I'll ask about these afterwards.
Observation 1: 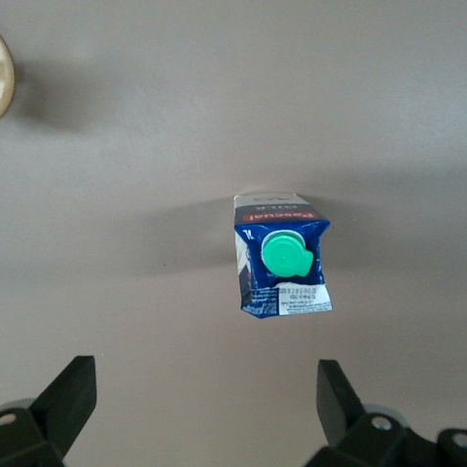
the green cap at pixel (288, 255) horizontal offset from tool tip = Right 2.0 inches
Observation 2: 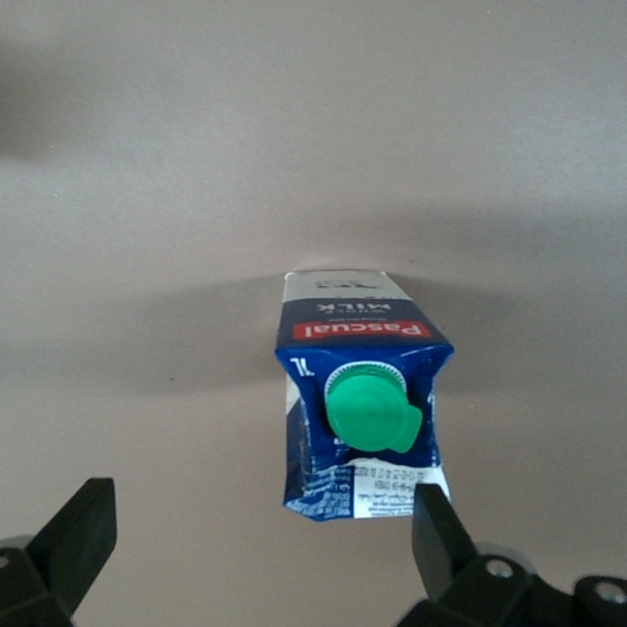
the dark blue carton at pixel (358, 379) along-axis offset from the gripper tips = 1.2 inches
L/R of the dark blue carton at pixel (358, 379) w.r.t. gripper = Right
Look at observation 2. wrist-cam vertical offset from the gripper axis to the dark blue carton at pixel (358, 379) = Up 1.5 inches
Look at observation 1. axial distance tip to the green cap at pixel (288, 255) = 4.3 inches
